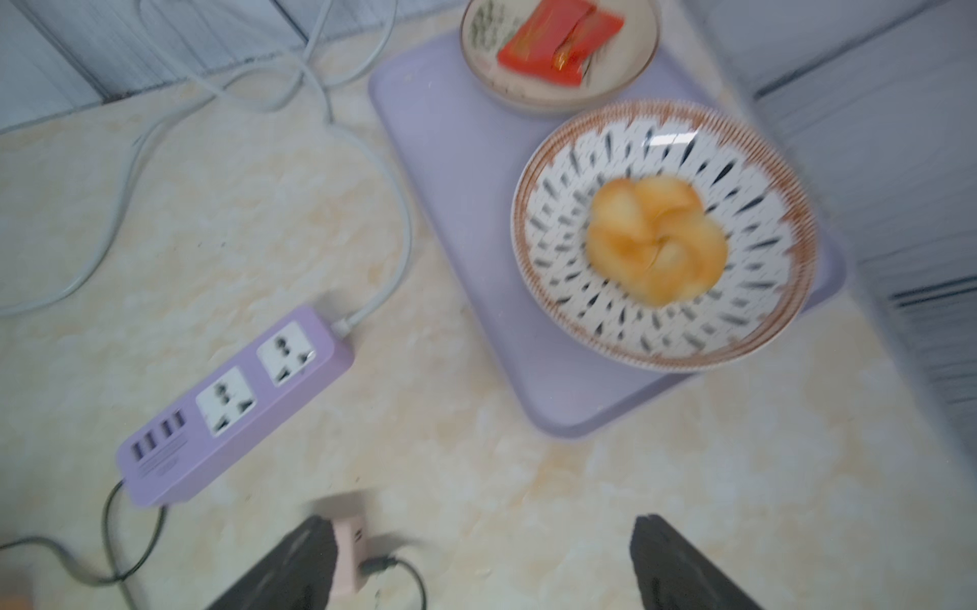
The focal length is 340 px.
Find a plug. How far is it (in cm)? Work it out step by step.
Pixel: (219, 420)
Edges: (205, 379), (256, 444)
Span in the image = √((256 − 205)² + (444 − 379)²) = 83 px
Physical span ≈ 5.4 cm
Depth = focal length × physical span / span in the image = 340 × 5.4 / 83 = 22.1 cm
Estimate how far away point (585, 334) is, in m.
0.213
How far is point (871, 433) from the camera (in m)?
0.222
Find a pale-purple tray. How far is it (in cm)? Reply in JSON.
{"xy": [466, 143], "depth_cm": 30.7}
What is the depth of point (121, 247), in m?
0.304
